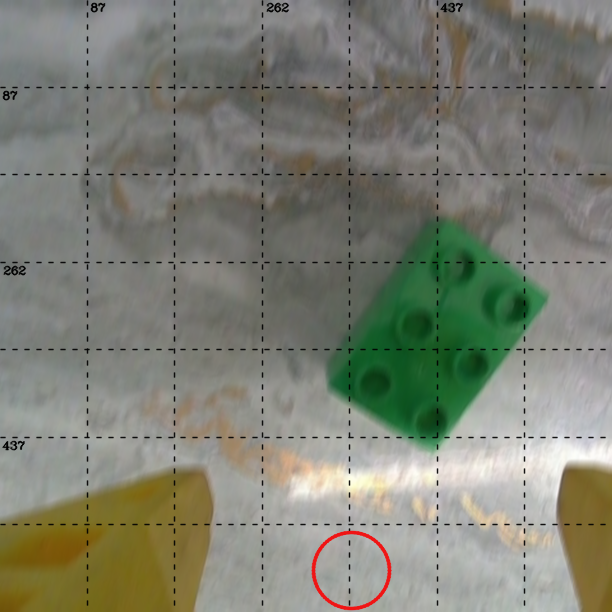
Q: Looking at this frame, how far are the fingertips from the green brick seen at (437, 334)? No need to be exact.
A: The Euclidean distance from the gripper fingertips to the green brick seen at (437, 334) is 4 cm.
